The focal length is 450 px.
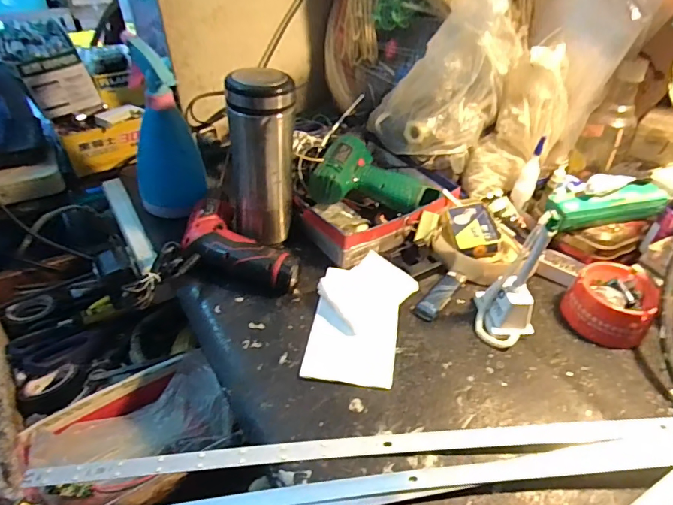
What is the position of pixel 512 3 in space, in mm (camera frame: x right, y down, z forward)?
(247, -348, 620)

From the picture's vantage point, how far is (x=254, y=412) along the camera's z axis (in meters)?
0.396

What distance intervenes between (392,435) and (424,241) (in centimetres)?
24.2

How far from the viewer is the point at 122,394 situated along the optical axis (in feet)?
1.626

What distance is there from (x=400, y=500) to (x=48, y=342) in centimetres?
45.1

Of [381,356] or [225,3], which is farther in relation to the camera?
[225,3]

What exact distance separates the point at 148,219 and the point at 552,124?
52.9 cm

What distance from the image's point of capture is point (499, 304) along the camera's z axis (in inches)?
18.02

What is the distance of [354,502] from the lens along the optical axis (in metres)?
0.336

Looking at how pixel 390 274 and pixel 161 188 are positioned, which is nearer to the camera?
pixel 390 274

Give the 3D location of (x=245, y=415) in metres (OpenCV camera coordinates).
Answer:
(-0.080, 0.143, 0.398)

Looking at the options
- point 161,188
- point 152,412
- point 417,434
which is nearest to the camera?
point 417,434

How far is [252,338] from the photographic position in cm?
45.4

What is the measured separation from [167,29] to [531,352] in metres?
0.574

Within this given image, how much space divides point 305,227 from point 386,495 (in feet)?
1.048

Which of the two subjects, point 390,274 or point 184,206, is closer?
point 390,274

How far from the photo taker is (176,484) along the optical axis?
1.358 ft

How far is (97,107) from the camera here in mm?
664

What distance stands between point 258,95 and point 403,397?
0.326 m

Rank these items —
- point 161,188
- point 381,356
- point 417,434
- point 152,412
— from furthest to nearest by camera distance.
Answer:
point 161,188, point 152,412, point 381,356, point 417,434

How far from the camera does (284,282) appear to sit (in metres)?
0.491

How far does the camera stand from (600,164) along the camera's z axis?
597 mm

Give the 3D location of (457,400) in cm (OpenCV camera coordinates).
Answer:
(11.0, 13.4, 40.1)
